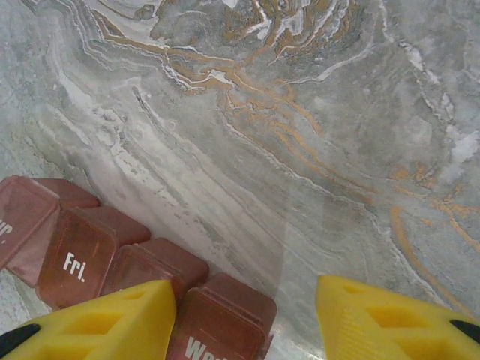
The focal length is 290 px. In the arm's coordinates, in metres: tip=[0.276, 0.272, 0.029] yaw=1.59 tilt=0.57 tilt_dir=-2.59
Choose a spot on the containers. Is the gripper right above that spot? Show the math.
Containers: at (146, 271)
Spot straight below the gripper: (249, 286)
Error right in the picture ~ -0.032 m
Error up in the picture ~ 0.006 m
Picture right, in the arm's axes = (cos(yaw), sin(yaw)) = (cos(1.59), sin(1.59)) = (-0.019, 1.000)
Picture up, in the arm's axes = (-sin(yaw), cos(yaw)) = (-1.000, -0.019)
Move = error right * picture right + error up * picture up = -0.032 * (-0.019, 1.000) + 0.006 * (-1.000, -0.019) = (-0.005, -0.032) m
New position = tip + move = (0.276, 0.272) + (-0.005, -0.032) = (0.271, 0.240) m
Distance to move = sqrt((-0.005)**2 + (-0.032)**2) = 0.032 m
Lined up (within 0.02 m)? 0.032 >= 0.02, so no
